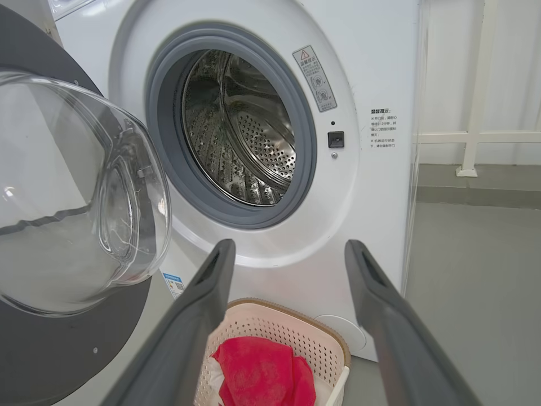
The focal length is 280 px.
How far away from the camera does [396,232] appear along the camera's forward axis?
1.243 ft

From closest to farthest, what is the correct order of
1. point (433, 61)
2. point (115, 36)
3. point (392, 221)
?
1. point (392, 221)
2. point (115, 36)
3. point (433, 61)

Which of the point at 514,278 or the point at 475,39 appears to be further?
the point at 475,39

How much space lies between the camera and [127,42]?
0.453 meters

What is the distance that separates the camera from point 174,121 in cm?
54.7

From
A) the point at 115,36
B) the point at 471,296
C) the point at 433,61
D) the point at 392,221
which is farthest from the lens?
the point at 433,61

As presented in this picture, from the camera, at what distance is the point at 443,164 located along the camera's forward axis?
1.112m

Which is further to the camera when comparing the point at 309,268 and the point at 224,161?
the point at 224,161

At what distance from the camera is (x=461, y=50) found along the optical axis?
942 millimetres

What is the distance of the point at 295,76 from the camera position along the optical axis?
36.5 cm

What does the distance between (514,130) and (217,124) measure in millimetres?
1098

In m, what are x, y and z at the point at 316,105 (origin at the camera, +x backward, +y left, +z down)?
(-0.369, -0.062, -0.131)

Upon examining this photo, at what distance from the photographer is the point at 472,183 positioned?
99.8 cm

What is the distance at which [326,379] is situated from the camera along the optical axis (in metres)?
0.489

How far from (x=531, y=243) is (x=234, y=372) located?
906 millimetres

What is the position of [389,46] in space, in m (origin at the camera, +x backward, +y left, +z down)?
(-0.287, -0.127, -0.168)

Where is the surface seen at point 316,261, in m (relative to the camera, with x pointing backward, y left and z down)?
(-0.467, -0.077, 0.100)

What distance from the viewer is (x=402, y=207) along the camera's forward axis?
0.360 metres

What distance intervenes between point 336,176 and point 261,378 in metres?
0.351

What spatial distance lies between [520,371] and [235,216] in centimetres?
60.5

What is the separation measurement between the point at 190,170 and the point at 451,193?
3.098 ft

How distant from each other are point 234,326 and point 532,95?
4.114ft

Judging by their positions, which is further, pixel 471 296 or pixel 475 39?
pixel 475 39
